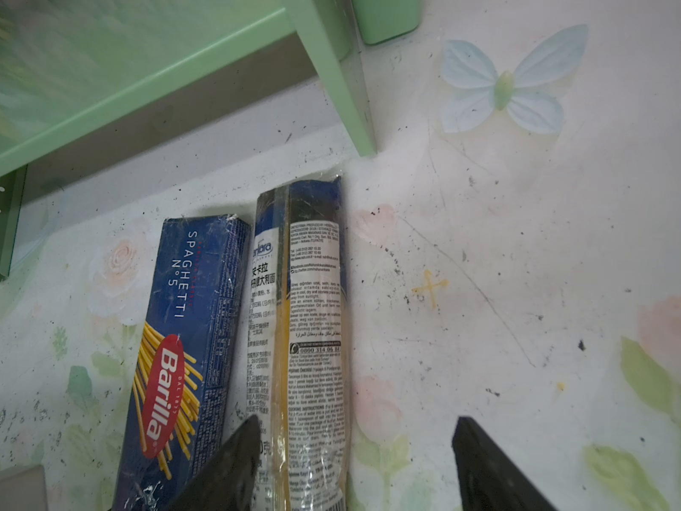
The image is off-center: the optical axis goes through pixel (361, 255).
Give the vector from the gripper fingertips to the white label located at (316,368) in inches, in the camera frame with x forward, y left, z up.
(3.6, 1.1, -0.4)
Determine the 3D coordinates of the Barilla packet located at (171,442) in the camera frame, defined as x forward, y left, z up, and express them in inches.
(8.4, 5.5, -4.8)
